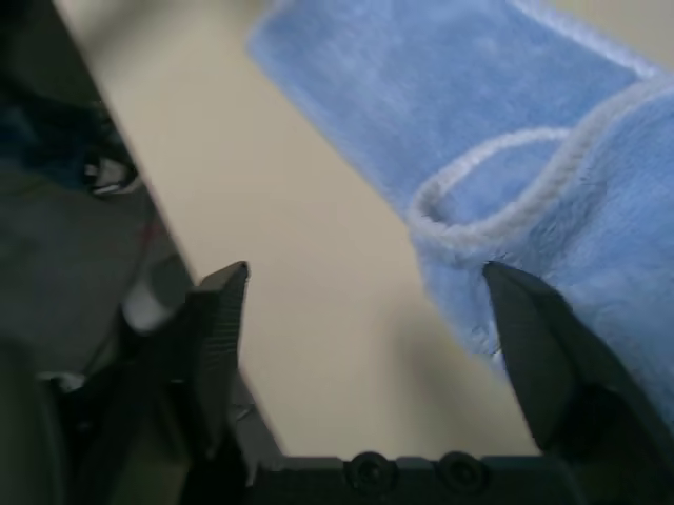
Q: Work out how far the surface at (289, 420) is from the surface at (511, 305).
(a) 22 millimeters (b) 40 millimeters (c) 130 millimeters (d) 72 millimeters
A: c
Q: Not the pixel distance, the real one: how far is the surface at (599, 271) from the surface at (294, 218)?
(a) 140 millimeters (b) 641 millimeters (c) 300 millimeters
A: a
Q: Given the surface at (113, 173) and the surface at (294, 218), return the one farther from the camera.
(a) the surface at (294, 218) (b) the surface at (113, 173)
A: b
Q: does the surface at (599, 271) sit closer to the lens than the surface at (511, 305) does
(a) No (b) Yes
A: a
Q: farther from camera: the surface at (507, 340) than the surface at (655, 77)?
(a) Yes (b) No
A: b
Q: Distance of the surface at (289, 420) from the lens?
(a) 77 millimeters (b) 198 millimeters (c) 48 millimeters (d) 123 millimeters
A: b
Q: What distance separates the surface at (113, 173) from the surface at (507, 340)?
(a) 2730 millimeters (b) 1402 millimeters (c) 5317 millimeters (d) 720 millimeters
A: b
